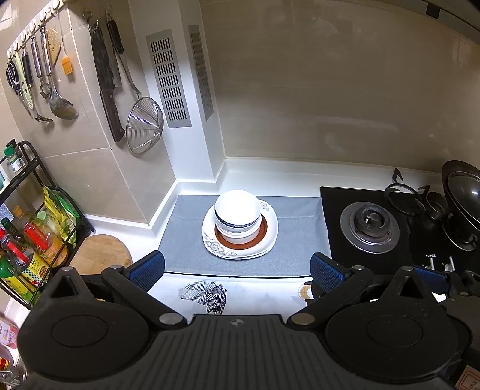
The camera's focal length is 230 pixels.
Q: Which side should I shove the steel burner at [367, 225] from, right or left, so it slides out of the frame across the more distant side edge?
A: Right.
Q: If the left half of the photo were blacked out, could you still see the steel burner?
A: Yes.
